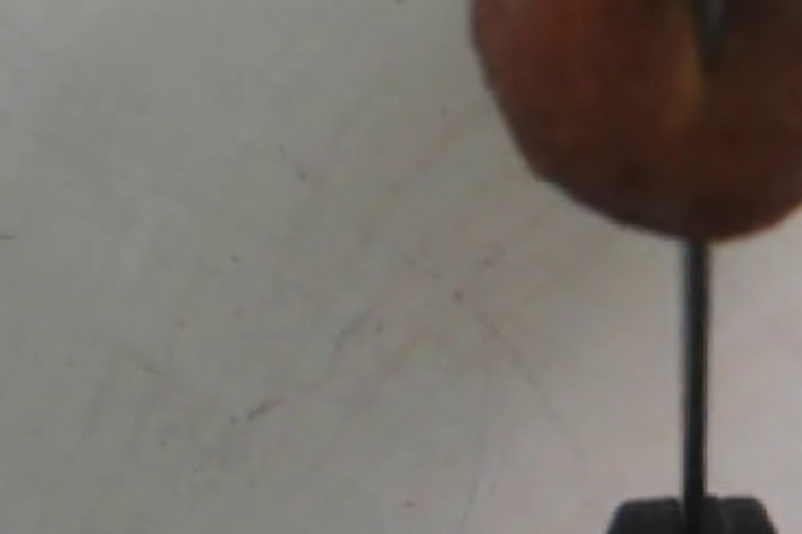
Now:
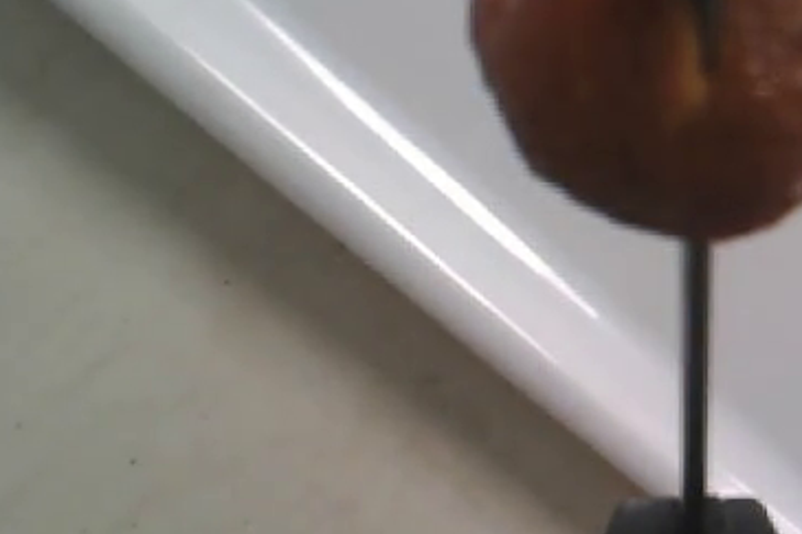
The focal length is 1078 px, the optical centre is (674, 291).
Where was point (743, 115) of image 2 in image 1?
moved
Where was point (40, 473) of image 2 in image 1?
[412, 47]
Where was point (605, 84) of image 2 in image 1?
moved
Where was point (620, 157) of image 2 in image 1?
moved
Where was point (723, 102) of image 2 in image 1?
moved
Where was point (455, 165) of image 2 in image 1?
out of view
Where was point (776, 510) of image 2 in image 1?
out of view
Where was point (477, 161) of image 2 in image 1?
out of view
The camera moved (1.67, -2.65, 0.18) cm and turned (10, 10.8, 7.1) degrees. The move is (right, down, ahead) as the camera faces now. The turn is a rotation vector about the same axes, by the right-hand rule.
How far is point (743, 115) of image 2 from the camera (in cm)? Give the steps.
Same point in image 1: it moved, so can't triangulate
Depth by eye ≈ 8.8 cm
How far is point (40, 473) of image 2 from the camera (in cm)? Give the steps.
Same point in image 1: (412, 47)
Lens distortion: too large to triangulate
Depth by eye ≈ 14.9 cm
